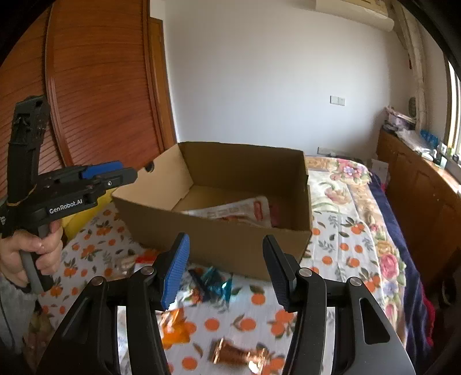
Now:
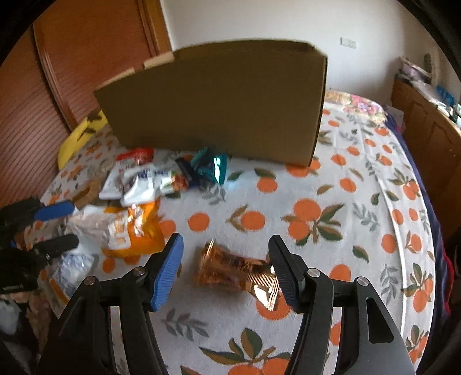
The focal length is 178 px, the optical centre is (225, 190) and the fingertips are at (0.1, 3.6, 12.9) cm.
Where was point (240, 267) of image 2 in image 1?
[241, 354]
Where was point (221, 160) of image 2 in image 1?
[227, 284]
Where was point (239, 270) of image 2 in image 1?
[240, 356]
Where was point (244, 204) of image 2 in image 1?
[242, 313]
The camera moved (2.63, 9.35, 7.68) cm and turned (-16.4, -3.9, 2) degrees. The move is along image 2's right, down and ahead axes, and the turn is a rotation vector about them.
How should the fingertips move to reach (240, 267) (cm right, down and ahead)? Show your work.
Match in image 1: (241, 354)
Lens distortion: too large to triangulate
Depth by eye ≈ 11.3 cm
Right of the camera ≈ 1.0 cm
Down from the camera ≈ 5.2 cm
Offset = (right, down, depth) - fingertips = (1.0, 5.2, 11.3) - (0.1, 3.6, 12.9) = (0.9, 1.6, -1.6) cm
Is that point where the fingertips would close? maybe
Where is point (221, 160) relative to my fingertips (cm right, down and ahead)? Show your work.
Match in image 1: (227, 284)
Lens distortion: too large to triangulate
Depth by eye ≈ 17.4 cm
Right of the camera = (x - centre x) · depth / focal length = (221 - 225) · 17.4 / 178 = -0.4 cm
Down from the camera = (y - centre y) · depth / focal length = (160 - 190) · 17.4 / 178 = -2.9 cm
Offset = (right, down, depth) - fingertips = (-0.4, -2.9, 17.4) - (0.1, 3.6, 12.9) = (-0.5, -6.5, 4.5) cm
Is that point where the fingertips would close? no
